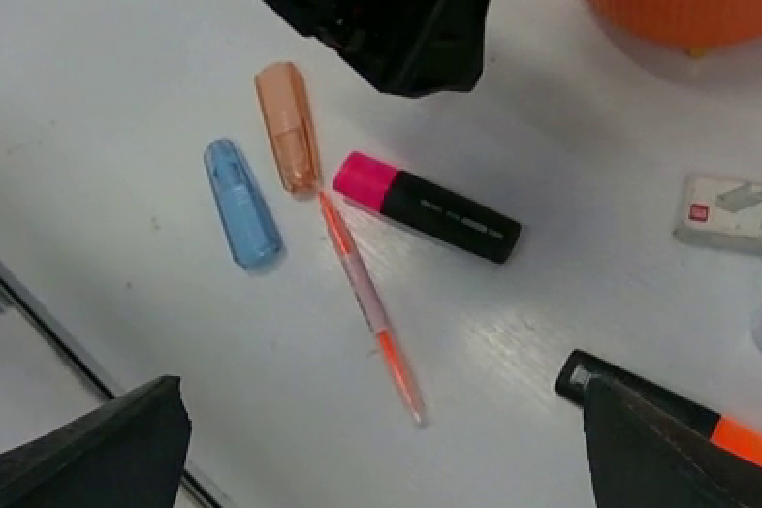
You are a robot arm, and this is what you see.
- TCP to the pink-ended highlighter located at (377, 187) along tool axis (mm): 228
- Euclidean distance to the orange-ended highlighter located at (342, 237) from fingertips (mm): 279
- distance, fingertips to the blue cap located at (247, 218) (mm): 301
- side shift to align with the pink-ended highlighter located at (377, 187) (mm; count left as positive): 15
